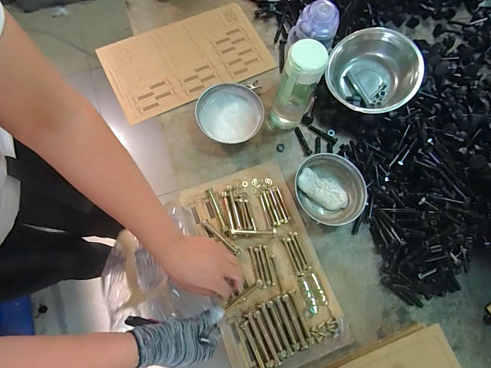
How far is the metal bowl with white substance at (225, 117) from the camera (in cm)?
61.4
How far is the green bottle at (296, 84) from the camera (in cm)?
54.8
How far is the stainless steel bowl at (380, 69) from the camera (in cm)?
62.1
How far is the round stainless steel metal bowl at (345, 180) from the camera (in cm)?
57.6
